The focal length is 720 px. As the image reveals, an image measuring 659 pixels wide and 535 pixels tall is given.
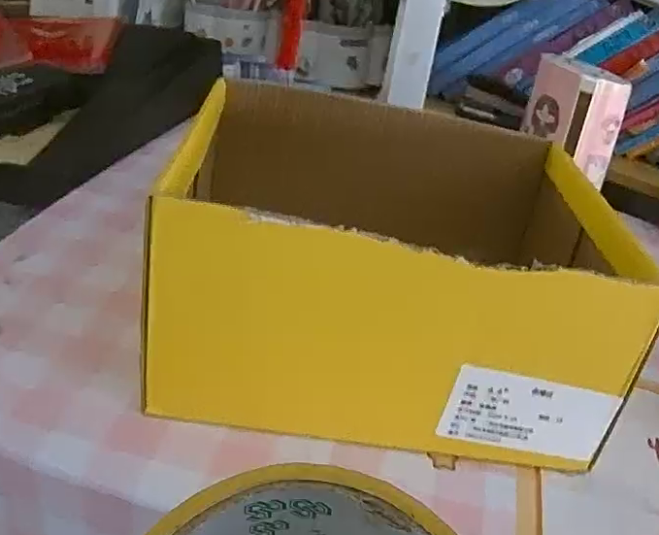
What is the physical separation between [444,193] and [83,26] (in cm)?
53.1

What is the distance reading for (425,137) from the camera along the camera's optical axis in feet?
1.617

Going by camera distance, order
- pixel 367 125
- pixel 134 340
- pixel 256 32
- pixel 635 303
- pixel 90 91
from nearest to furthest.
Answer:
pixel 635 303 < pixel 134 340 < pixel 367 125 < pixel 90 91 < pixel 256 32

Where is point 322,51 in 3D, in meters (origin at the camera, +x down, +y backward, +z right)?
(-0.288, -0.934, -0.007)

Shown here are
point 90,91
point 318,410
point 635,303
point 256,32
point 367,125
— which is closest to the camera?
point 635,303

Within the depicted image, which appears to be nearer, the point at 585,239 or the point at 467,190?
the point at 585,239

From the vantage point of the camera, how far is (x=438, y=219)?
52.0 centimetres

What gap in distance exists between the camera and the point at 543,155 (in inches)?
19.62

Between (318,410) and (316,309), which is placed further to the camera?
(318,410)

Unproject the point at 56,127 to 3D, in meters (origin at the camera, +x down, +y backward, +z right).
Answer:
(-0.139, -0.641, -0.251)

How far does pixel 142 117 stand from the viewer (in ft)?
2.230

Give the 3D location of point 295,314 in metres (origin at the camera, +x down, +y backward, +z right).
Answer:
(0.020, -0.313, -0.015)

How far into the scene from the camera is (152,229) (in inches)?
11.47

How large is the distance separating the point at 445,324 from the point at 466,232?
0.722ft

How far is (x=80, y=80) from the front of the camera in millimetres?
684

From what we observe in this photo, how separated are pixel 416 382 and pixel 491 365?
36 mm

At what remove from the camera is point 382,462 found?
13.43 inches

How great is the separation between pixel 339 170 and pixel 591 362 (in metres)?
0.237

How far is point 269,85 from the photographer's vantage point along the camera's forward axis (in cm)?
47.3

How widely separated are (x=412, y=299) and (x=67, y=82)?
1.585ft

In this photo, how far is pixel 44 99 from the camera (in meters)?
0.628

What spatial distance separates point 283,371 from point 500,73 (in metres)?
0.614
